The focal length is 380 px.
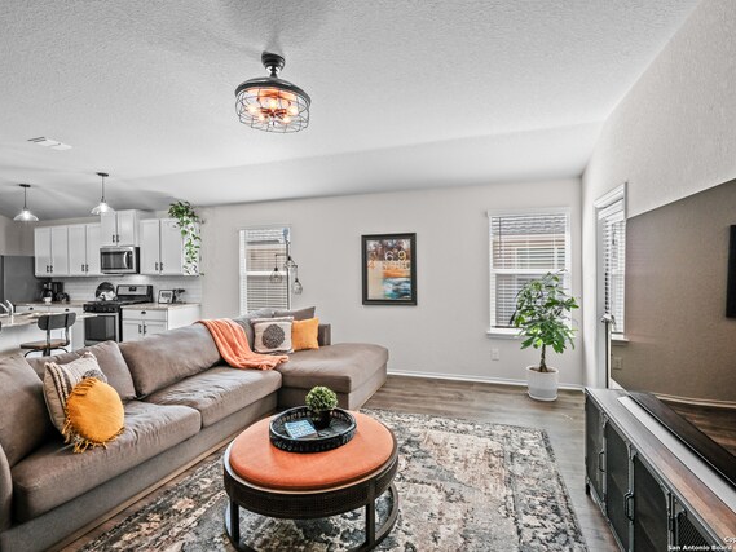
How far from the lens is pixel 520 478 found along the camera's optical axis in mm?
2472

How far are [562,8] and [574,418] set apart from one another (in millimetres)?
3199

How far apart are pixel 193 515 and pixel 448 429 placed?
1994mm

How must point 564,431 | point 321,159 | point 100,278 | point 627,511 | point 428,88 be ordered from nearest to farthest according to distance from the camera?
point 627,511
point 428,88
point 564,431
point 321,159
point 100,278

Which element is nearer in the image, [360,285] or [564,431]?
[564,431]

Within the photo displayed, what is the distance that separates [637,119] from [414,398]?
3.07 metres

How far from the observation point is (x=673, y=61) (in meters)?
2.02

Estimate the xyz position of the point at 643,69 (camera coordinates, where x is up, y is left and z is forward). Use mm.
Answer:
(1287, -1712, 2375)

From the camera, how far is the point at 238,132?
3.50m

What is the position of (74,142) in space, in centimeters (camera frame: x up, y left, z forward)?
(131, 288, 370)

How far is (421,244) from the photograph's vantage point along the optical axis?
489 cm

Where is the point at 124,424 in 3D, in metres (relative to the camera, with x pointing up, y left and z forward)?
(-0.88, 1.45, 2.24)

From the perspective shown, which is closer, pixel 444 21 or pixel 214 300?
pixel 444 21

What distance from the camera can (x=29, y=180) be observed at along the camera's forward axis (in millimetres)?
5123

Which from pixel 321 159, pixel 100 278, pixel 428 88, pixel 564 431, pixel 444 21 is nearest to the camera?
pixel 444 21

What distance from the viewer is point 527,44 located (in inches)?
84.6

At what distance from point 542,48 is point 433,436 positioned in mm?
2803

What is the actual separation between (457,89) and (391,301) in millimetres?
2881

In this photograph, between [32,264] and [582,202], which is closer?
[582,202]

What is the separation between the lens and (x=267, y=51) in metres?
2.18

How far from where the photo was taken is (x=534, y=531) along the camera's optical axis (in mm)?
1981

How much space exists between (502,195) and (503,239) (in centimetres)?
53

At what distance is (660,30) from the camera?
6.60 ft
